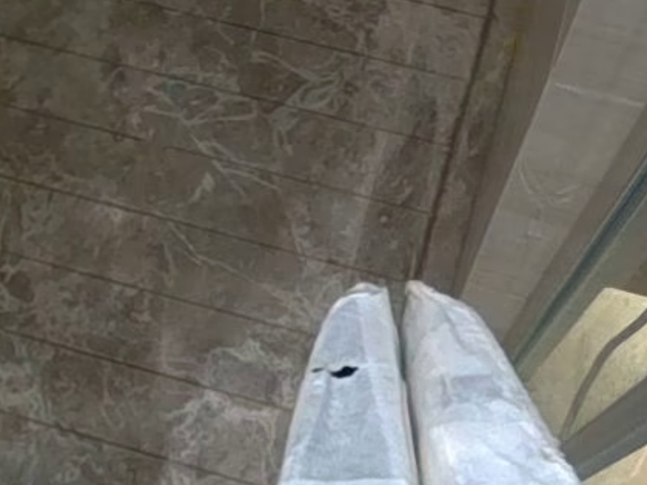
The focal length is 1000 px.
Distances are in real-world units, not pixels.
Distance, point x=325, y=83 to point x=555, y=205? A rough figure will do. Around 49 cm.
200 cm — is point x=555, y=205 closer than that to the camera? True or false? True.
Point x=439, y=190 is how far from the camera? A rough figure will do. Around 104 cm.
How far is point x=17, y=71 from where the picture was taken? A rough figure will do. Around 106 cm.
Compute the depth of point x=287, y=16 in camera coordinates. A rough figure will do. Around 110 cm.
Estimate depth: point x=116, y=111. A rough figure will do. Around 105 cm.
